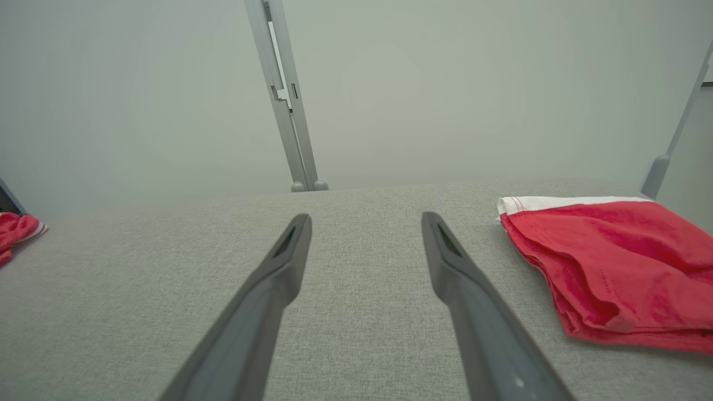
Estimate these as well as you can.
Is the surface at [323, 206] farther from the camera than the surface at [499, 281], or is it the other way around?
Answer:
The surface at [323, 206]
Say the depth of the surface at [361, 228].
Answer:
About 33.7 centimeters
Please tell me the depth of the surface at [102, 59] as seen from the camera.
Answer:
About 65.3 centimeters
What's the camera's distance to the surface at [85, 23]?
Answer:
About 61.3 centimeters
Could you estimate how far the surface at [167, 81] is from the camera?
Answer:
About 67.5 centimeters
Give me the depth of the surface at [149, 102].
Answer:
About 70.3 centimeters
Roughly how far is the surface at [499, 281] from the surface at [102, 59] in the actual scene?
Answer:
About 95.8 centimeters
